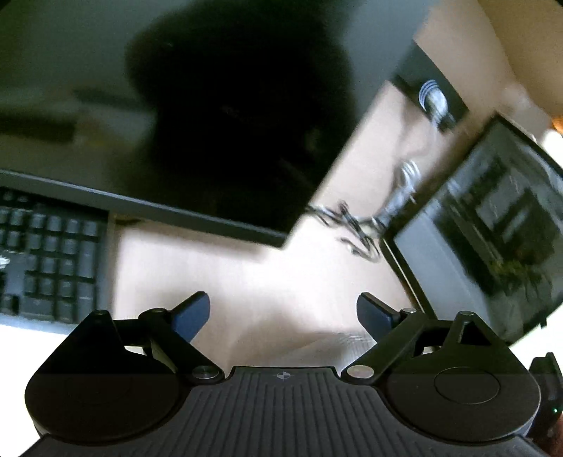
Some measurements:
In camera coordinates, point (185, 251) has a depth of 30.8 cm.
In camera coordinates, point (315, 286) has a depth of 38.6 cm.
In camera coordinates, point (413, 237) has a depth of 52.3 cm.
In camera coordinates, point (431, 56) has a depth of 33.2 cm.
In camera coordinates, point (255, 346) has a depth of 26.7 cm.
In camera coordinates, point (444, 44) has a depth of 31.6 cm.
